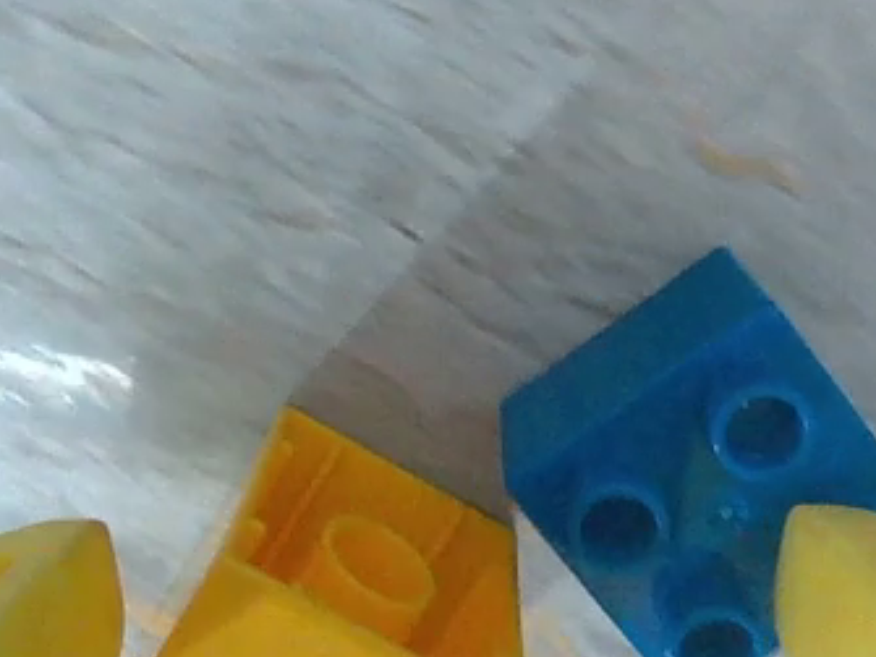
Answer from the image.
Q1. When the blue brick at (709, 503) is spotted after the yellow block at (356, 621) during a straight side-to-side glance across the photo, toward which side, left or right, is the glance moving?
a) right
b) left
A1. a) right

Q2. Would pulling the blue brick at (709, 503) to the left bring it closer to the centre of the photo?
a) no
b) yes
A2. b) yes

